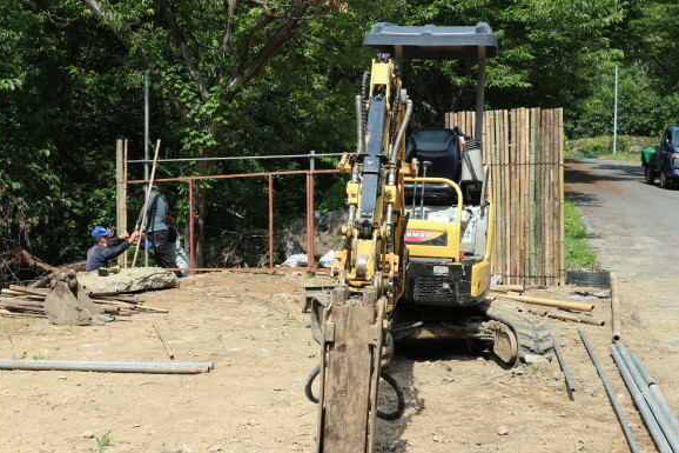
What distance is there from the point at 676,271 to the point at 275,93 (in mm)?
10012

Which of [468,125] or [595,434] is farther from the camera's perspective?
[468,125]

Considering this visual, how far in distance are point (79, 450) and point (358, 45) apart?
37.3 feet

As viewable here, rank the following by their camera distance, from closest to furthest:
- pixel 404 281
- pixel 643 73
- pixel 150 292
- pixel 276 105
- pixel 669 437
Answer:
pixel 669 437
pixel 404 281
pixel 150 292
pixel 276 105
pixel 643 73

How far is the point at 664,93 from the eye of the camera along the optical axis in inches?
1555

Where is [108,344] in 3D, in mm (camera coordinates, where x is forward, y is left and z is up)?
(10043, 2796, -1424)

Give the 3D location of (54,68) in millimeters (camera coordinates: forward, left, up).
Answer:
(17880, 6161, 3408)

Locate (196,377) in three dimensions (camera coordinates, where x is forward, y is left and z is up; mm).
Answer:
(8544, 1463, -1542)

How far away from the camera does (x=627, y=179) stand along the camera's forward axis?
33.0 meters

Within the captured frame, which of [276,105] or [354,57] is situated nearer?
[354,57]

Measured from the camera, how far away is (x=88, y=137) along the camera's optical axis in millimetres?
19657

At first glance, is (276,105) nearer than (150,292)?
No

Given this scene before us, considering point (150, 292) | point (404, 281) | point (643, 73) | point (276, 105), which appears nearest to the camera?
point (404, 281)

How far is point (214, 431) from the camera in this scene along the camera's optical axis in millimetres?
6804

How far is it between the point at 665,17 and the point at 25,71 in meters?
25.0

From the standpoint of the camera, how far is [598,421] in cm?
733

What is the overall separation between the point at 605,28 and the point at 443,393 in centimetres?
2223

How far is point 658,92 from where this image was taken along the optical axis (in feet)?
134

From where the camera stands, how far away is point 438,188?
30.6ft

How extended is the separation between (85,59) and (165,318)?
29.7 feet

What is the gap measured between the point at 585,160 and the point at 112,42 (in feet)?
111

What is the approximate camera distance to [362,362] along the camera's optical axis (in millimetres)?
5115

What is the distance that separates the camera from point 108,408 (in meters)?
7.47
